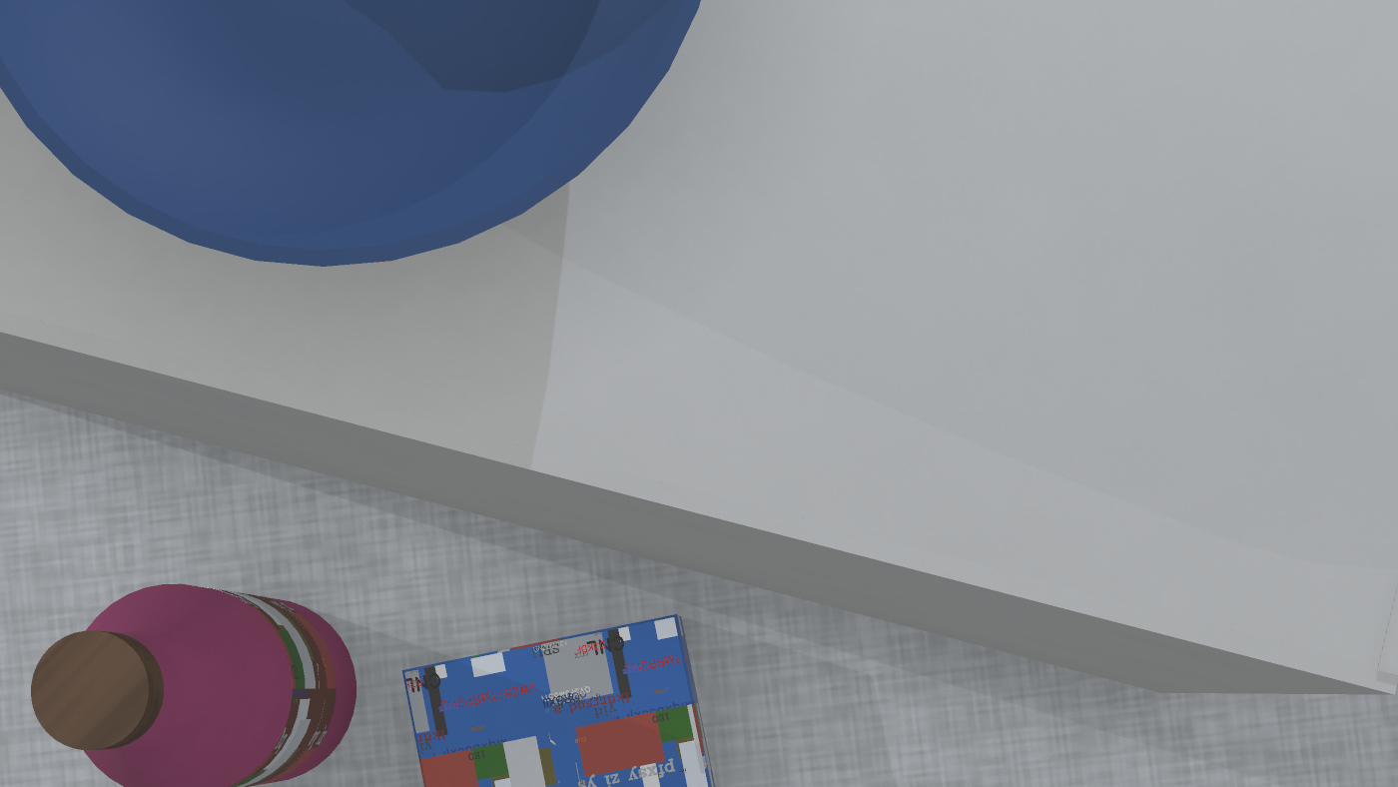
Question: please estimate depth for the bottle at (199,689)
Give it in cm. Tell me briefly.
Answer: Roughly 82.2 centimetres from the viewpoint.

Question: Any idea how far the bottle at (199,689) is from the point at (29,674) (cm)? Tell me briefly.
Answer: Around 20.0 centimetres, point to point.

Question: Along the viewing direction, how far away is the point at (1386,454) (cm)? Tell me briefly.
Answer: The depth is 56.2 centimetres.

Question: the depth at the point at (29,674) (cm)? Tell me briefly.
Answer: It's 100.3 centimetres away.

Question: Tell me the distance from the viewpoint to the point at (418,461). Give it in cm. Tell me briefly.
Answer: Close to 67.7 centimetres.

Question: The point at (187,786) is how far from the camera (cm)? Tell me briefly.
Answer: 85.1 centimetres, roughly.

Question: Quick one: the point at (760,275) or the point at (161,427), which is farther out from the camera? Tell me briefly.
Answer: It's the point at (161,427).

